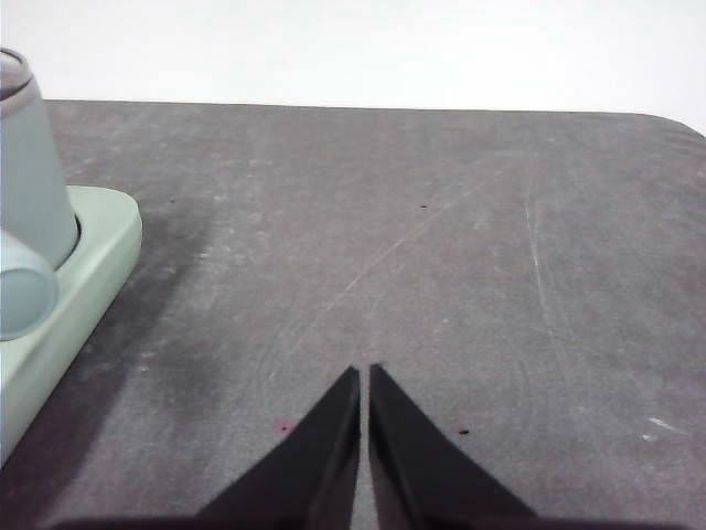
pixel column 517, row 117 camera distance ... 685 mm.
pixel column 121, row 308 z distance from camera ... 323 mm.
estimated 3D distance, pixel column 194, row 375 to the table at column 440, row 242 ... 219 mm.
